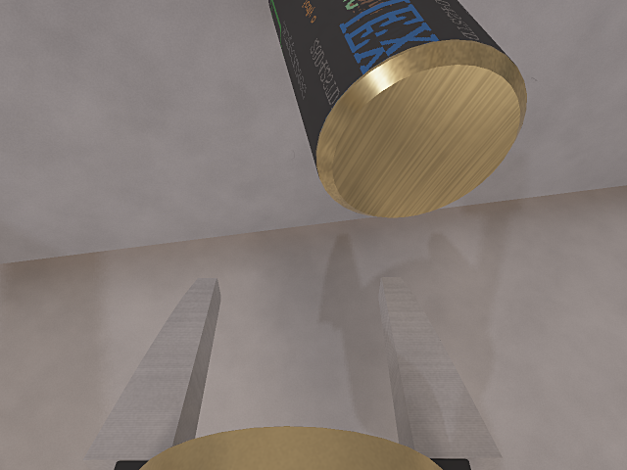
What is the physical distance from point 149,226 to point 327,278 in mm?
138

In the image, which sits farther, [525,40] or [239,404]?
[239,404]

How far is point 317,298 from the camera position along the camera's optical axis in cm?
33.5

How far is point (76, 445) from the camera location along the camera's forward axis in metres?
0.265

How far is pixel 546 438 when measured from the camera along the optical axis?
27.7 centimetres

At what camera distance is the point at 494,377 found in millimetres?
300

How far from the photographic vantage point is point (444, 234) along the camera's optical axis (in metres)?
0.380

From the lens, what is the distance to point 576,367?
30.7 cm

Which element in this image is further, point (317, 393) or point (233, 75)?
point (317, 393)

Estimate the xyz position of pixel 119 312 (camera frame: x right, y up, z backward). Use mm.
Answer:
(-142, -57, -322)

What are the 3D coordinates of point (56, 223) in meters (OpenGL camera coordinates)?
(-0.169, 0.007, -0.290)

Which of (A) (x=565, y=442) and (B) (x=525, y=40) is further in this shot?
(A) (x=565, y=442)

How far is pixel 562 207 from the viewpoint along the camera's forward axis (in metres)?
0.406

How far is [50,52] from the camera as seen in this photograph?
20.7 cm

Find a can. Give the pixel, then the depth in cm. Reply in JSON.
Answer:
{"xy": [399, 99], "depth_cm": 11.7}

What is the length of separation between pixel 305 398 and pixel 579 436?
0.175m

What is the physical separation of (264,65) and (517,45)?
146 mm

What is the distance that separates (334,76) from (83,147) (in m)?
0.186
